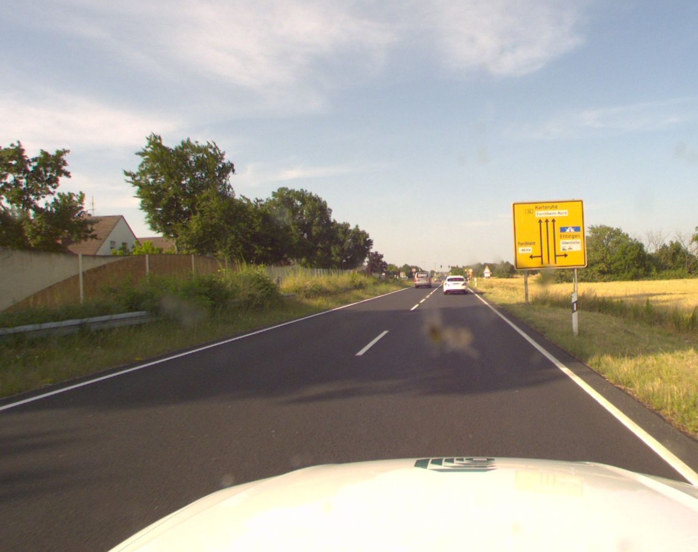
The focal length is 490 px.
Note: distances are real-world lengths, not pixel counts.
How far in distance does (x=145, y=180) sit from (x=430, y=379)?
5278cm

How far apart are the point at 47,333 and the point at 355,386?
22.9 feet

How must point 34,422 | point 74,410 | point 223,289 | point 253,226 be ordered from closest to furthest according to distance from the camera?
point 34,422 < point 74,410 < point 223,289 < point 253,226

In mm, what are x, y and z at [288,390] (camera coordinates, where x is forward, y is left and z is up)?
(6889, 736, -1512)

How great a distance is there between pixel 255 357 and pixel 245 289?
10.3 metres

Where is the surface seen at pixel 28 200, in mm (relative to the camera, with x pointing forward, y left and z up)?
(31433, 17173, 4152)

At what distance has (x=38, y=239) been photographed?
3097cm

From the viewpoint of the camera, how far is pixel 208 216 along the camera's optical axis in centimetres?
5243

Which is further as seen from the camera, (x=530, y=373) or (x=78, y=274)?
(x=78, y=274)

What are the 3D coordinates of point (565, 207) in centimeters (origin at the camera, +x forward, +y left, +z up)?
(2212, -1052, 326)

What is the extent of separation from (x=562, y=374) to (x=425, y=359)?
2547 mm

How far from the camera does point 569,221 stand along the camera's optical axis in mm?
22076

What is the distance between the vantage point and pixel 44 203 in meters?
31.6

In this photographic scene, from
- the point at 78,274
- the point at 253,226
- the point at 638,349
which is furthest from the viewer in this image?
the point at 253,226

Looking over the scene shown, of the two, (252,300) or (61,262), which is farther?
(61,262)

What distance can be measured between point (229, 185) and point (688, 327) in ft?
169

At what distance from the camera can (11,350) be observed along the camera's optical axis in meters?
9.41

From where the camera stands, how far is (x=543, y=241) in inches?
881

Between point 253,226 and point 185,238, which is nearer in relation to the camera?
point 185,238

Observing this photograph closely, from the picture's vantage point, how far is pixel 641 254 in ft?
182

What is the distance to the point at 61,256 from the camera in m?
29.4

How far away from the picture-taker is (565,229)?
22136 mm

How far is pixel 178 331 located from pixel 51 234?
23748 millimetres
